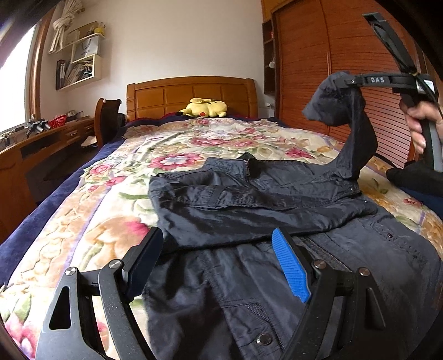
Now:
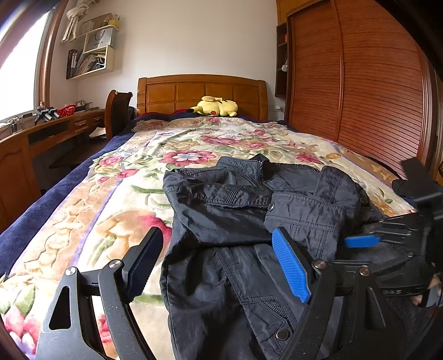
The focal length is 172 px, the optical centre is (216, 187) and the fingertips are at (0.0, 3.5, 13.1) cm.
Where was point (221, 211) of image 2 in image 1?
[204, 213]
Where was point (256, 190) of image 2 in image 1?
[241, 190]
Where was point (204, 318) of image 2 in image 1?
[180, 322]
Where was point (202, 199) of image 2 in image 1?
[186, 202]
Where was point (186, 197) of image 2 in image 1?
[169, 201]
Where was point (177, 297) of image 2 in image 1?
[157, 301]
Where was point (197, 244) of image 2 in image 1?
[178, 248]
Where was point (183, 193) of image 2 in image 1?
[166, 197]
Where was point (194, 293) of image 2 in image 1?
[174, 297]
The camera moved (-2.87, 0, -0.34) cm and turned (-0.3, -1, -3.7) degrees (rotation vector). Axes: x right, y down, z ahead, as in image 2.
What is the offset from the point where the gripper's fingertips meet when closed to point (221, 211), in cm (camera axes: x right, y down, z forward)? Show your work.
Match in image 1: (204, 213)
Lens distortion: small
Without the rotation = (204, 213) rotated by (0.3, 1, 3.7) degrees = (205, 211)
Parallax in x = 205 - 221 = -16 px
Pixels from centre = 205 - 216 = -11 px
Depth = (focal length × move right - pixels from centre × move ahead) / parallax = (172 × (-2.87) - (-11) × (-0.34)) / (-16) = (-493.64 - 3.74) / (-16) = -497.38 / (-16) = 31.1 cm
Right of the camera = (x - centre x) × depth / focal length = (221 - 216) × 31.1 / 172 = 0.9 cm
Down from the camera = (y - centre y) × depth / focal length = (211 - 187) × 31.1 / 172 = 4.3 cm
From the fingertips = (right, down, depth) - fingertips = (0.9, 4.3, 31.1) - (0.0, 3.5, 13.1) = (0.9, 0.8, 18.0) cm
Is that point where the fingertips would close? no
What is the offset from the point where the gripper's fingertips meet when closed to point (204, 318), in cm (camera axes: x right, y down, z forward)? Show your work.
Match in image 1: (180, 322)
Lens distortion: too large to triangulate
Depth by eye ≈ 13.7 cm
Right of the camera ≈ -1.3 cm
Down from the camera ≈ 13.4 cm
From the fingertips = (right, down, depth) - fingertips = (-1.3, 13.4, 13.7) - (0.0, 3.5, 13.1) = (-1.3, 9.9, 0.6) cm
Is that point where the fingertips would close? no
